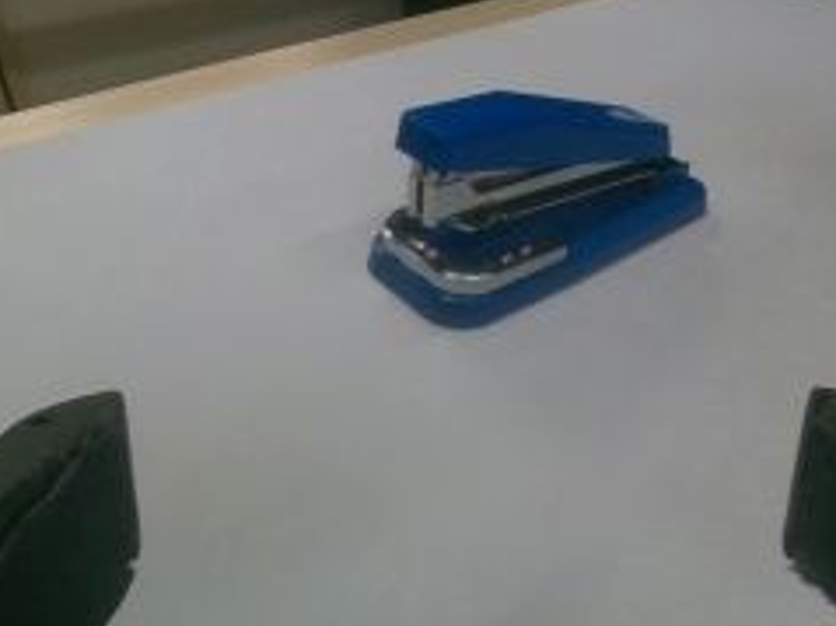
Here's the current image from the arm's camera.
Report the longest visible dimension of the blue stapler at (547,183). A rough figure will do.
11 centimeters
